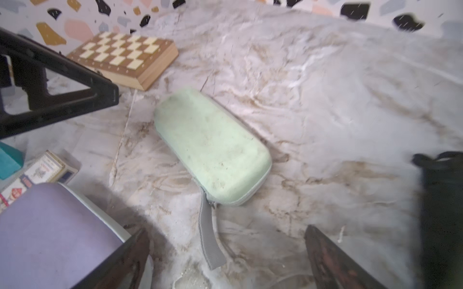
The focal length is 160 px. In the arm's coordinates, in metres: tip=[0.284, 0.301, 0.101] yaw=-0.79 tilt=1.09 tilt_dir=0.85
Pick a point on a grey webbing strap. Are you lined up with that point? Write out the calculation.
Grey webbing strap: pixel (216, 260)
Spot straight below the gripper: (239, 249)
Gap right in the image ~ -0.020 m
Gap up in the image ~ -0.009 m
Image right, in the arm's axes = (cos(yaw), sin(yaw)) = (cos(-0.79), sin(-0.79)) = (0.704, -0.710)
Image up, in the arm's axes = (-sin(yaw), cos(yaw)) = (0.710, 0.704)
Move = gap right * image right + gap up * image up = -0.020 * (0.704, -0.710) + (-0.009) * (0.710, 0.704) = (-0.020, 0.008) m
Goal = tip + move = (0.284, 0.301) + (-0.020, 0.008) = (0.264, 0.309) m
Length of the move = sqrt((-0.020)**2 + 0.008**2) = 0.022 m
Lined up (within 0.02 m)? 0.022 >= 0.02, so no
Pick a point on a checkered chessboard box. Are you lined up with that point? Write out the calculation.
Checkered chessboard box: pixel (131, 59)
Spot straight below the gripper: (239, 249)
Gap right in the image ~ -0.206 m
Gap up in the image ~ 0.304 m
Image right, in the arm's axes = (cos(yaw), sin(yaw)) = (cos(-0.79), sin(-0.79)) = (0.704, -0.710)
Image up, in the arm's axes = (-sin(yaw), cos(yaw)) = (0.710, 0.704)
Move = gap right * image right + gap up * image up = -0.206 * (0.704, -0.710) + 0.304 * (0.710, 0.704) = (0.071, 0.360) m
Goal = tip + move = (0.284, 0.301) + (0.071, 0.360) = (0.355, 0.661) m
Length of the move = sqrt(0.071**2 + 0.360**2) = 0.367 m
Lined up (within 0.02 m)? 0.367 >= 0.02, so no
